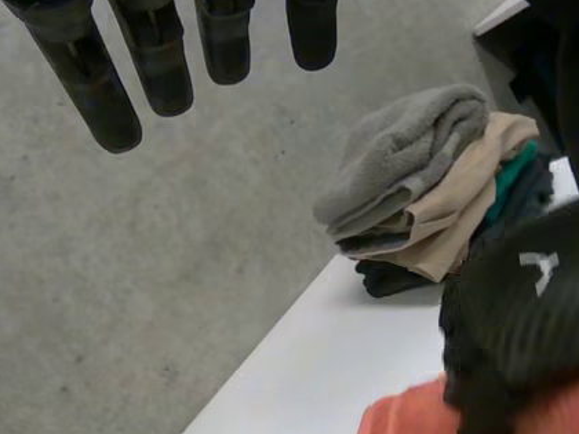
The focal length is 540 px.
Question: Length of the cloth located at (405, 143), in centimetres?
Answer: 23 cm

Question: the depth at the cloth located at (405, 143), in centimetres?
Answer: 56 cm

